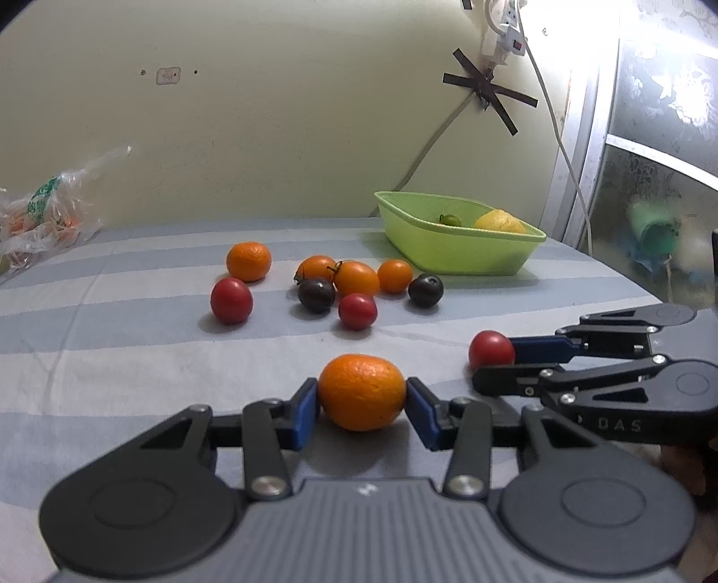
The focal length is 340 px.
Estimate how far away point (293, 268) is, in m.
0.313
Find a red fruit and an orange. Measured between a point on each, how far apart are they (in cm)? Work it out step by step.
Red fruit: pixel (230, 300), depth: about 21.1 cm
Orange: pixel (362, 391), depth: about 13.4 cm
Difference across the image: about 9.8 cm
Depth difference = 21.1 - 13.4 = 7.7 cm
Straight-line distance = sqrt(difference across the image^2 + depth difference^2) = sqrt(9.8^2 + 7.7^2) = 12.5 cm
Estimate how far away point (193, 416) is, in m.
0.084
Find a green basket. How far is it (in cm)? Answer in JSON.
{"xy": [442, 250], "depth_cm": 31.5}
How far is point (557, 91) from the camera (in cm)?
52.3
